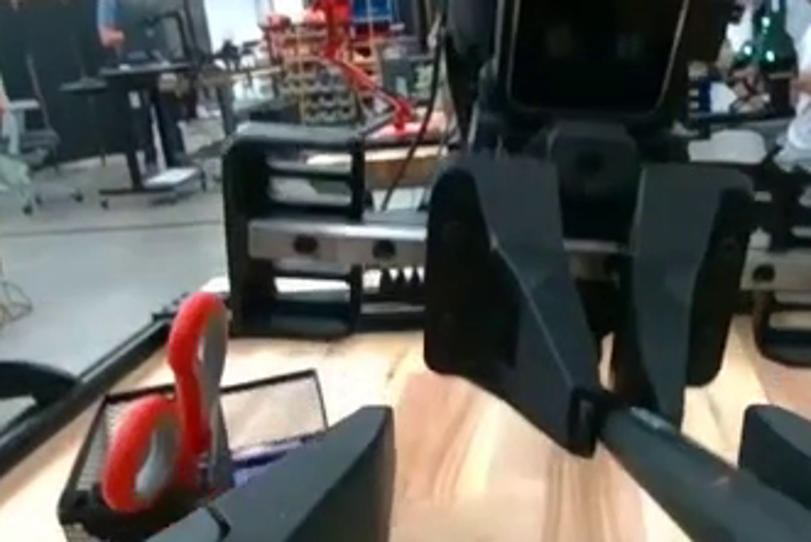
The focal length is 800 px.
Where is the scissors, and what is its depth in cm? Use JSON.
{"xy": [167, 432], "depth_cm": 27.1}
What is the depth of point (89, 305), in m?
3.330
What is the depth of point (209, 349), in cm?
28.3
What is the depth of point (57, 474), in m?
0.509
